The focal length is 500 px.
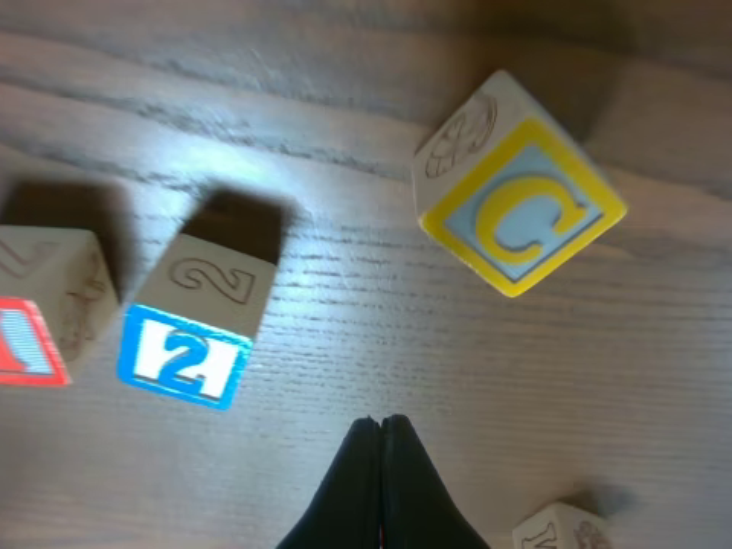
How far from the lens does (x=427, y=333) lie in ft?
0.498

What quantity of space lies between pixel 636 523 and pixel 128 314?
0.220m

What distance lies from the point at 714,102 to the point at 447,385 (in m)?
0.107

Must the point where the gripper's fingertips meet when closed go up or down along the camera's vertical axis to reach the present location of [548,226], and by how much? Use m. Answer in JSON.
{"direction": "up", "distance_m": 0.044}

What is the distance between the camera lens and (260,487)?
0.670ft

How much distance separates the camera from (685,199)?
4.82 inches

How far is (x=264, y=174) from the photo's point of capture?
124 millimetres

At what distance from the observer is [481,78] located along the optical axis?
108 mm

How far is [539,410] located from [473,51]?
121mm

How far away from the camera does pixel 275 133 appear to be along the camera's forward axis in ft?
0.386

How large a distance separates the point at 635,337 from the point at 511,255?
0.251ft

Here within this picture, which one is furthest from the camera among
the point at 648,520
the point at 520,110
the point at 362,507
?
the point at 648,520

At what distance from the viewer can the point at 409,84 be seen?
10.9 cm

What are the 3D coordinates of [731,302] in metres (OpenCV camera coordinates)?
(0.106, 0.008, 0.140)

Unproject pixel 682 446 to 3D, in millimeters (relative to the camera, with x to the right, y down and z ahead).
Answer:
(116, 63, 178)

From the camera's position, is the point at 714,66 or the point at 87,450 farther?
the point at 87,450

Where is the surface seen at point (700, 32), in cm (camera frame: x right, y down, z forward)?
(7.0, -5.0, 10.1)

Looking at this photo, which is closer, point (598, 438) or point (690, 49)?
point (690, 49)

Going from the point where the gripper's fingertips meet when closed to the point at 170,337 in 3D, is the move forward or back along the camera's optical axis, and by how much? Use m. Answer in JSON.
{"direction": "forward", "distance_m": 0.021}

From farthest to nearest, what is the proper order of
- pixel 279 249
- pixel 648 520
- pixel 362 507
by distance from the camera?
pixel 648 520
pixel 279 249
pixel 362 507

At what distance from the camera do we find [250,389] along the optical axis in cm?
17.0

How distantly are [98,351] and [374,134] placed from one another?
0.116m

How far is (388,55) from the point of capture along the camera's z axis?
0.106 metres

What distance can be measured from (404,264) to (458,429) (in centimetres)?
7.4

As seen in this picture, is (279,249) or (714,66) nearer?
(714,66)

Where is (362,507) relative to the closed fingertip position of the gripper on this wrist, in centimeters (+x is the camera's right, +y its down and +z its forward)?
(-0.2, -0.4, -3.1)

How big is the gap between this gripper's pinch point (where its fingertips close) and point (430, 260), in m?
0.059
